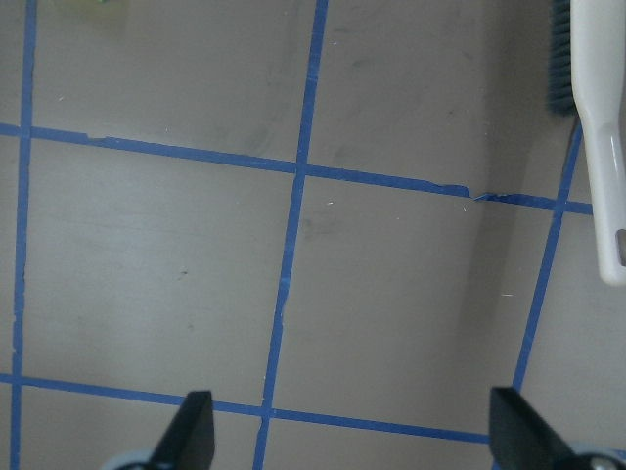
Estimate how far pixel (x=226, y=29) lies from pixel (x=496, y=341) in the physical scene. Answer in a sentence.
Pixel (x=496, y=341) and pixel (x=226, y=29) are 37.4 centimetres apart.
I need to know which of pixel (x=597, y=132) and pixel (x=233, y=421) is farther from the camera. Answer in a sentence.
Comparing pixel (x=233, y=421) and pixel (x=597, y=132), the more distant object is pixel (x=233, y=421).
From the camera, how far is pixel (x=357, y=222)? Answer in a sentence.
Judging by eye, pixel (x=357, y=222) is 41.3 centimetres from the camera.
